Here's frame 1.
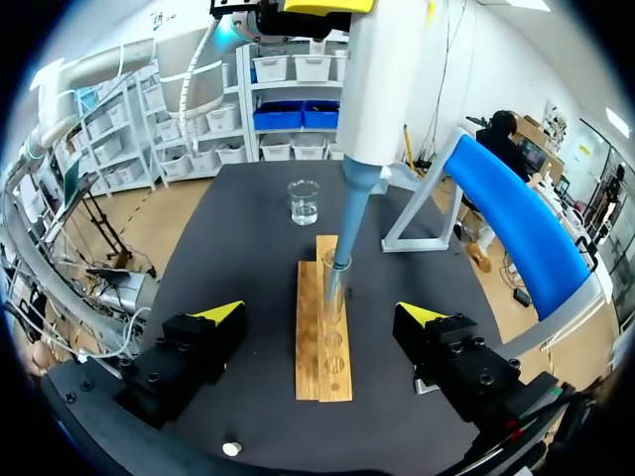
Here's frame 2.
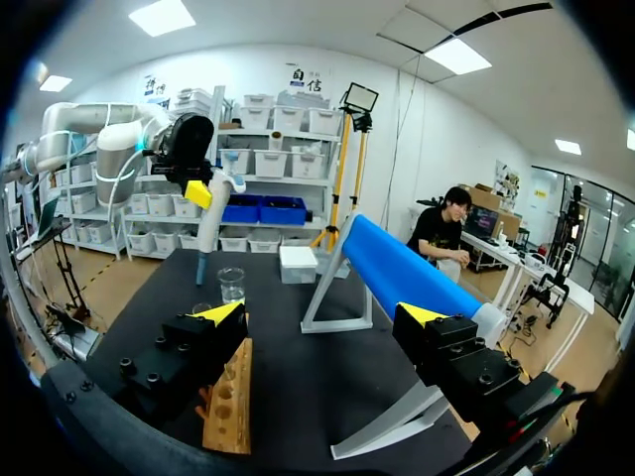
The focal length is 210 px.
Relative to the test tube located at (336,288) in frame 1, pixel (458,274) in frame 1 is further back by 20.6 centimetres.
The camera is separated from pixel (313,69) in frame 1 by 123.6 centimetres.
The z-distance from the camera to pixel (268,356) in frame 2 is 34.0 centimetres.
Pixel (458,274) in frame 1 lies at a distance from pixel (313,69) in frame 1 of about 161.1 centimetres.
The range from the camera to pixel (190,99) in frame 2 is 135.7 centimetres.
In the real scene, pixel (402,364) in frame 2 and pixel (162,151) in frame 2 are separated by 59.2 centimetres, point to point.
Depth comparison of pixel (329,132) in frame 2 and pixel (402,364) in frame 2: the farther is pixel (329,132) in frame 2.
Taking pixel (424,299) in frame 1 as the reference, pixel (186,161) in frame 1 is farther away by 144.6 centimetres.
